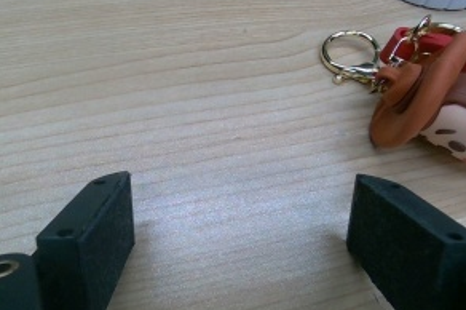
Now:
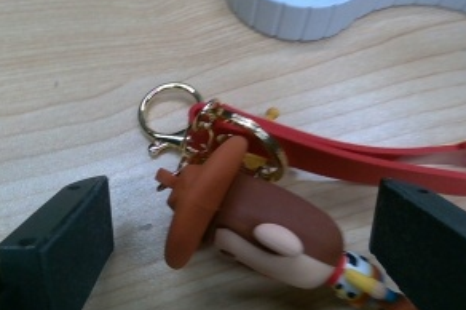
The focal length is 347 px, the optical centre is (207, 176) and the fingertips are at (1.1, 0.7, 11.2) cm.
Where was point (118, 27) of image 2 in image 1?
out of view
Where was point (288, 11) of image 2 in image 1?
out of view
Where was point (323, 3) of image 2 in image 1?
out of view
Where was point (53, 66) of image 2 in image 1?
[239, 18]
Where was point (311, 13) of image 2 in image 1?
out of view
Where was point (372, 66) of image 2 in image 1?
out of view
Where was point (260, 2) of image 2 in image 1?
out of view
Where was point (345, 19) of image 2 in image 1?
out of view
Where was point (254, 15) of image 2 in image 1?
out of view
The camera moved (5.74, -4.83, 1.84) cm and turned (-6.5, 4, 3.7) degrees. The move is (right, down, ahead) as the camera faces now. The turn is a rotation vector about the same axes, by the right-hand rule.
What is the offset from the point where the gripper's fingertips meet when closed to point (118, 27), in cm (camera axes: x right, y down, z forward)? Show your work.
Match in image 1: out of view, so can't triangulate
Depth: about 13.9 cm
Right of the camera = (x - centre x) * depth / focal length = (118 - 207) * 13.9 / 347 = -3.6 cm
Down from the camera = (y - centre y) * depth / focal length = (27 - 176) * 13.9 / 347 = -6.0 cm
From the fingertips = (right, down, depth) - fingertips = (-3.6, -6.0, 13.9) - (1.1, 0.7, 11.2) = (-4.7, -6.7, 2.7) cm
Between the fingers? no
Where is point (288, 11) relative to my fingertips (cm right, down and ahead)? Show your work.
Match in image 1: out of view, so can't triangulate
Depth: about 13.0 cm
Right of the camera = (x - centre x) * depth / focal length = (288 - 207) * 13.0 / 347 = 3.0 cm
Down from the camera = (y - centre y) * depth / focal length = (11 - 176) * 13.0 / 347 = -6.2 cm
From the fingertips = (right, down, depth) - fingertips = (3.0, -6.2, 13.0) - (1.1, 0.7, 11.2) = (1.9, -6.9, 1.8) cm
Between the fingers? no
